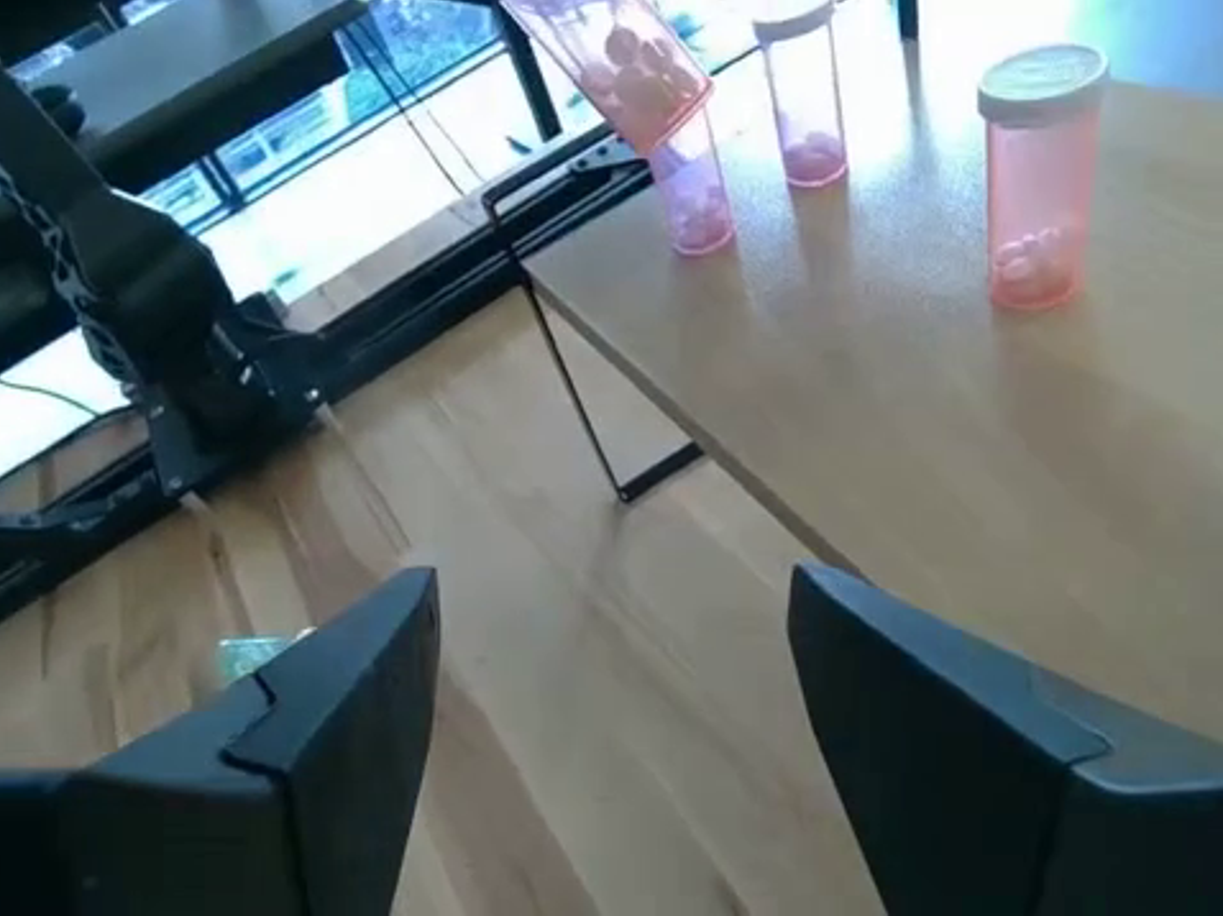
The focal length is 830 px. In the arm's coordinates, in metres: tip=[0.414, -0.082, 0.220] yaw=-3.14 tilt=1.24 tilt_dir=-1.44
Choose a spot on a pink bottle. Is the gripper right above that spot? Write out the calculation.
Pink bottle: at (1040, 88)
Spot straight below the gripper: (753, 849)
Gap right in the image: about 0.103 m
Gap up in the image: about 0.125 m
Image right, in the arm's axes = (cos(yaw), sin(yaw)) = (cos(-3.14), sin(-3.14)) = (-1.000, -0.002)
Image up, in the arm's axes = (-sin(yaw), cos(yaw)) = (0.002, -1.000)
Move = gap right * image right + gap up * image up = 0.103 * (-1.000, -0.002) + 0.125 * (0.002, -1.000) = (-0.103, -0.125) m
Target = tip + move = (0.414, -0.082) + (-0.103, -0.125) = (0.311, -0.207) m
Length of the move = sqrt((-0.103)^2 + (-0.125)^2) = 0.162 m
Lined up (within 0.02 m)? 0.162 >= 0.02, so no
